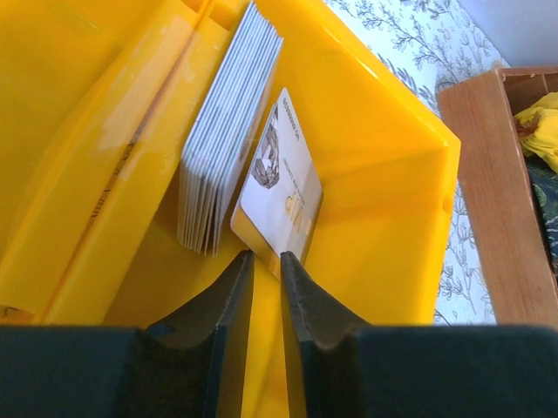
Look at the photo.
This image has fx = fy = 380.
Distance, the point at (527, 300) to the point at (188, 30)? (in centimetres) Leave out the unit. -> 31.3
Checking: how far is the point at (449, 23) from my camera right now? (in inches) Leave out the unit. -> 13.7
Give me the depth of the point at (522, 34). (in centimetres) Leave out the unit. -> 41.2
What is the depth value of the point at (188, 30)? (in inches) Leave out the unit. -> 3.8
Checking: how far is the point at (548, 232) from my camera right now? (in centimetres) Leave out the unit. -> 26.5
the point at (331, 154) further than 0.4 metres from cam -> no
